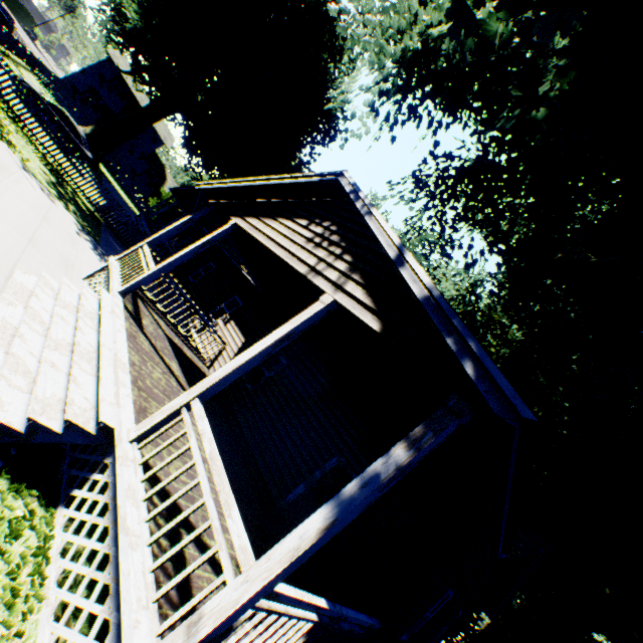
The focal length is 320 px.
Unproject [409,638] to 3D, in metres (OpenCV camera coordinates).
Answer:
(2.18, 7.87, 7.98)

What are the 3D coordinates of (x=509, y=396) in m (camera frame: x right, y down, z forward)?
(1.41, 0.56, 2.41)

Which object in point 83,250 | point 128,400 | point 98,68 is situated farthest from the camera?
point 98,68

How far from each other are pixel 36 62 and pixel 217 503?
4867 cm

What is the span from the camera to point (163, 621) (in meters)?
3.04

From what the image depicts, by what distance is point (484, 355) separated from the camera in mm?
2721

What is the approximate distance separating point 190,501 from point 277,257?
455 cm

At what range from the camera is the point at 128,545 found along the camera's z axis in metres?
3.14

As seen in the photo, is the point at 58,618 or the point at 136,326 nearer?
the point at 58,618

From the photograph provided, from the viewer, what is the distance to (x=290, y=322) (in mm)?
4887

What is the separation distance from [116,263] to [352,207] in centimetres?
731

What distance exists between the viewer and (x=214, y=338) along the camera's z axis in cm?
1280

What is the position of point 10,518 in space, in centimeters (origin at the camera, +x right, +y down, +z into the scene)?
(-329, 209, 340)

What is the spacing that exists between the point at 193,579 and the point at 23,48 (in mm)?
41973

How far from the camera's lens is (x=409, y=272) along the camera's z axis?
394 centimetres

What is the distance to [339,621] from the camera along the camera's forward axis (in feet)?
15.1

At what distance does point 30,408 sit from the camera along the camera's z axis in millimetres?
3836

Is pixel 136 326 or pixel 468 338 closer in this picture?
pixel 468 338

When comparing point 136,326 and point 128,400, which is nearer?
point 128,400

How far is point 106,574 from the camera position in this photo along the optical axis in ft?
10.5

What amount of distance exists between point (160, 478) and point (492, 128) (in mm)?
9797

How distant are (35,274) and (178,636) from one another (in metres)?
7.89

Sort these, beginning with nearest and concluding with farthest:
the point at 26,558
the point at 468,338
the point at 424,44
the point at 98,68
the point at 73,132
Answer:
the point at 468,338 → the point at 26,558 → the point at 424,44 → the point at 73,132 → the point at 98,68
